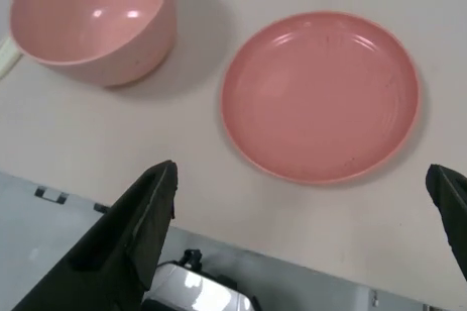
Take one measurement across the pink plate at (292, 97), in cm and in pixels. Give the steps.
Real span ≈ 18.1 cm
Edge pixels: (222, 97), (419, 97)
Span in the image = 419 - 222 = 197 px
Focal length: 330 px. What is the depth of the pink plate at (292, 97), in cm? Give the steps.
Depth = focal length * real span / span in the image = 330 * 18.1 / 197 = 30.3 cm
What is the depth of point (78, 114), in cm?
34.6
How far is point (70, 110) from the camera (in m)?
0.35
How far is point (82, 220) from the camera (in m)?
1.18
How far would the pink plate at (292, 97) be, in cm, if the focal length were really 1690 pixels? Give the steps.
Depth = focal length * real span / span in the image = 1690 * 18.1 / 197 = 155.3 cm
